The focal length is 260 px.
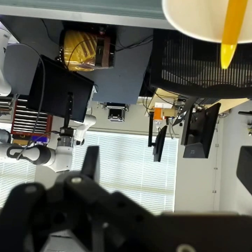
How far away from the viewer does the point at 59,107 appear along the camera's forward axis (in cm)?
206.6

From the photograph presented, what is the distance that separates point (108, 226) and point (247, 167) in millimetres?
98

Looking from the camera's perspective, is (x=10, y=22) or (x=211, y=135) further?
(x=211, y=135)

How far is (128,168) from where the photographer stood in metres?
5.57

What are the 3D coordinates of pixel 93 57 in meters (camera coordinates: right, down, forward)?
(-0.197, -0.415, 1.551)

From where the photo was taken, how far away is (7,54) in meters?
2.10

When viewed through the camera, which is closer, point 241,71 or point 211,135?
point 241,71

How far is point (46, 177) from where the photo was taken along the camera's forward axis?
17.338 ft

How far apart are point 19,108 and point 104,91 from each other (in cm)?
216.9

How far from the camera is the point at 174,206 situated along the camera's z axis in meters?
5.28

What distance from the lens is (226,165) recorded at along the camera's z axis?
5.07 meters

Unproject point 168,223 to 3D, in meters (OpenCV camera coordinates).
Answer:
(0.014, 0.032, 0.085)

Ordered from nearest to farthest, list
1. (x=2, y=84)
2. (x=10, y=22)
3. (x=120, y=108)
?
(x=10, y=22), (x=2, y=84), (x=120, y=108)

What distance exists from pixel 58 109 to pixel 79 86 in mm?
358

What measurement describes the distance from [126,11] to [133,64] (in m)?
1.81

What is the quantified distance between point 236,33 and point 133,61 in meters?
1.94

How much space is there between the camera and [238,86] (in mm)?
881

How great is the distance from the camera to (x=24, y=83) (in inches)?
120.75

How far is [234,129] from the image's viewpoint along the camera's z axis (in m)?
4.88

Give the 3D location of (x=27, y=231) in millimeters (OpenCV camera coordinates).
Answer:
(-33, 35, 85)

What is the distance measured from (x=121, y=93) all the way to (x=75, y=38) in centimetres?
162.7

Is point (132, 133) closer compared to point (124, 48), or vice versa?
point (124, 48)

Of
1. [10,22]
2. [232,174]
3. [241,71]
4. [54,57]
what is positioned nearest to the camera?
[241,71]
